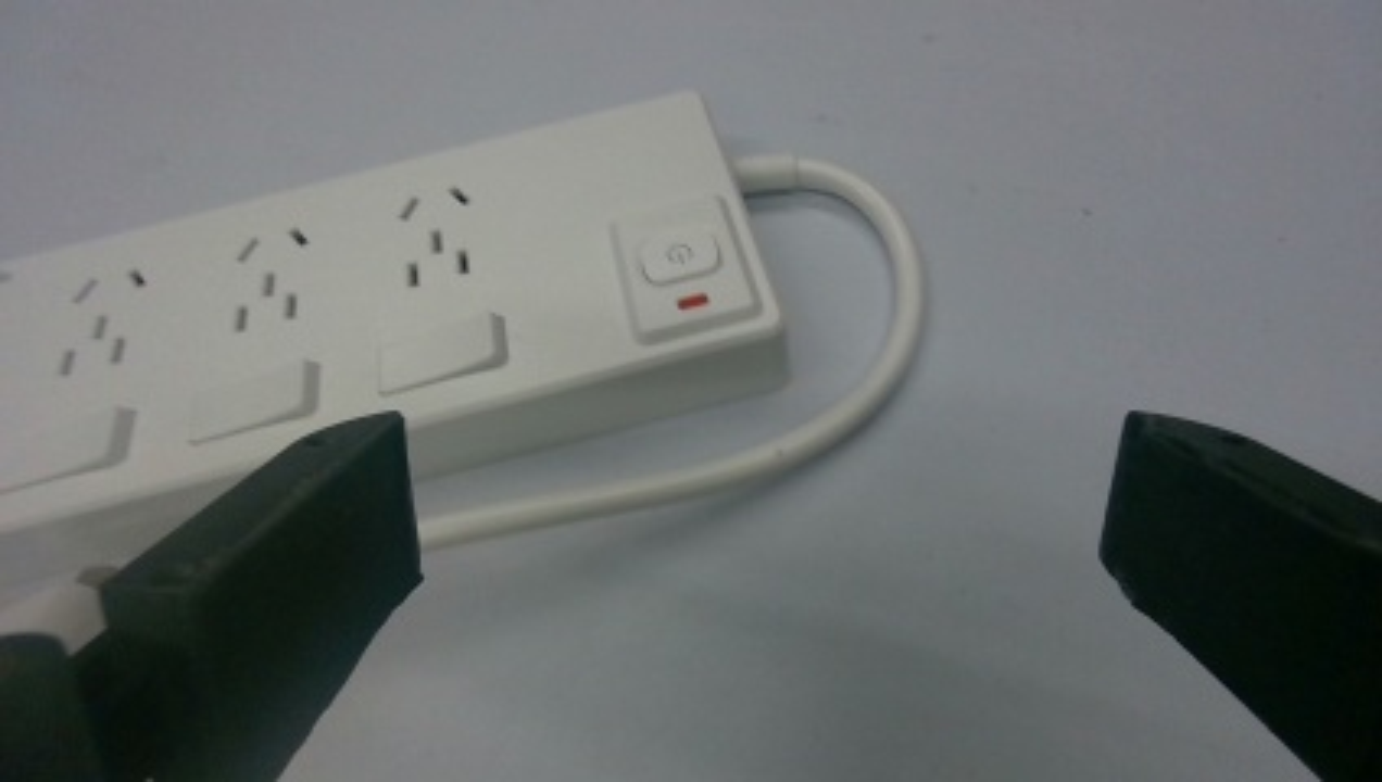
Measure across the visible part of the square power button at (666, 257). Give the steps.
True span ≈ 1.8 cm
Edges: (640, 264), (715, 245)
Span in the image = √((715 - 640)² + (264 - 245)²) = 77 px
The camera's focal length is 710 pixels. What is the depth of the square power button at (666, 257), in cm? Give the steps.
Depth = focal length × true span / span in the image = 710 × 1.8 / 77 = 16.6 cm
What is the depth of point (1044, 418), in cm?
16.5
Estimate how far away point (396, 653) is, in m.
0.156
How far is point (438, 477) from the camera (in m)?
0.174
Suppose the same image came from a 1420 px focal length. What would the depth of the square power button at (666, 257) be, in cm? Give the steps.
Depth = focal length × true span / span in the image = 1420 × 1.8 / 77 = 33.2 cm
